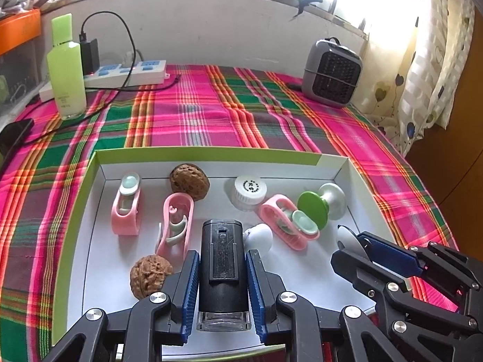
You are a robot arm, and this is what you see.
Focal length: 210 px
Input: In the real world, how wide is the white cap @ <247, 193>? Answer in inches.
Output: 1.1 in.
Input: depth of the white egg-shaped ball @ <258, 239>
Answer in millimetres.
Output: 136 mm.
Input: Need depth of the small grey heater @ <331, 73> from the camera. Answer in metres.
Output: 0.314 m.
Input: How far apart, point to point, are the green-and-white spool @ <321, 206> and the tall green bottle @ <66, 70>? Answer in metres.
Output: 0.327 m.
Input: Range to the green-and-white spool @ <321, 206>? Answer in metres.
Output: 0.153 m.
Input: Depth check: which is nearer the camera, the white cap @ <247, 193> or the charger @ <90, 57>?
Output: The white cap.
